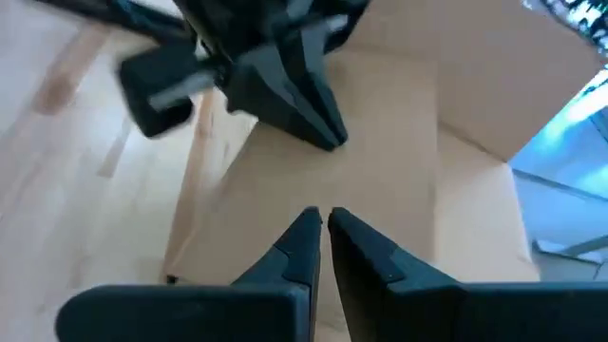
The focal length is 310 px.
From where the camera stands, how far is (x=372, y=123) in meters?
0.203

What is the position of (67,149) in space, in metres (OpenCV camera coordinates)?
(-0.304, -0.029, 0.392)

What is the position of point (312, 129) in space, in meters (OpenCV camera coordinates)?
(0.004, -0.024, 0.173)

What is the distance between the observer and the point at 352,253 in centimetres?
7.6

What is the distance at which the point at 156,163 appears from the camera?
43.0 centimetres

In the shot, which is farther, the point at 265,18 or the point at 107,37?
the point at 107,37

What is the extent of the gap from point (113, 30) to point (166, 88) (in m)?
0.428

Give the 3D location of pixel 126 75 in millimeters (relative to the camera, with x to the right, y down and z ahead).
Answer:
(-86, -47, 148)

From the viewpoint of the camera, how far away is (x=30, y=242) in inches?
13.08

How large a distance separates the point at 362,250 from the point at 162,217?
1.261 feet

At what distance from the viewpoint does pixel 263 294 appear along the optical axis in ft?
0.115

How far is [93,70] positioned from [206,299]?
514mm

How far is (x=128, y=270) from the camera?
356mm

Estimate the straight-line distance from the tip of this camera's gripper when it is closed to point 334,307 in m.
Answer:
0.048

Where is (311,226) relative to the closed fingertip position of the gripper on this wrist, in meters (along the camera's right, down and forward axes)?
(-0.009, -0.003, -0.023)

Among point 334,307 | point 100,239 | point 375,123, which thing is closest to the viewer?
point 334,307

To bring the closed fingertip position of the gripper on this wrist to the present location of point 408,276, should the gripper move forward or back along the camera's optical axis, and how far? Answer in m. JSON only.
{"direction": "back", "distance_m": 0.048}

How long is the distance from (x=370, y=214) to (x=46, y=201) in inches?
15.24

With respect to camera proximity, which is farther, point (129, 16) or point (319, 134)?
point (129, 16)

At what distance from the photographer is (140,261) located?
1.197 ft

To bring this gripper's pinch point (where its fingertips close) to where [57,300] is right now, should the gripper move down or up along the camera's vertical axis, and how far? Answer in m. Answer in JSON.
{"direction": "down", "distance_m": 0.116}

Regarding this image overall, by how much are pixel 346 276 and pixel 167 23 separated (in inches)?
20.44

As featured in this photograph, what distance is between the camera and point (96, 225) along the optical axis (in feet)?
1.196

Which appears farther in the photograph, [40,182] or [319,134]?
[40,182]

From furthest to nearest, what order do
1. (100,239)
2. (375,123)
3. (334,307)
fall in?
(100,239) → (375,123) → (334,307)

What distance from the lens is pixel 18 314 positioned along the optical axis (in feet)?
0.991

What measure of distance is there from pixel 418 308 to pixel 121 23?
0.573 metres
